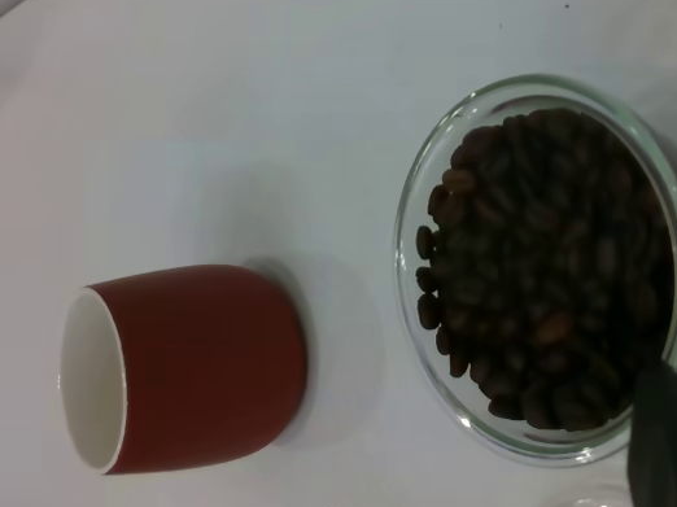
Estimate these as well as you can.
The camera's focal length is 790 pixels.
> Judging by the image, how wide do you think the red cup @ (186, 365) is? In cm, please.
~11.1 centimeters.
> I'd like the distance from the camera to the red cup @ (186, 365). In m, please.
~0.325 meters.
